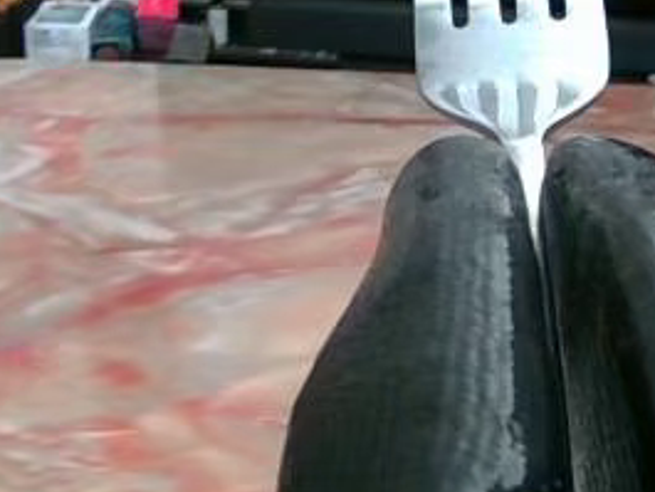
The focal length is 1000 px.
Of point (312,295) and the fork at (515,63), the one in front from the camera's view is the fork at (515,63).
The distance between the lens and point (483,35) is 12.1 cm.
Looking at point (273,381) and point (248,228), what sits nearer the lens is point (273,381).
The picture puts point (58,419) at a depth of 42.0 cm.
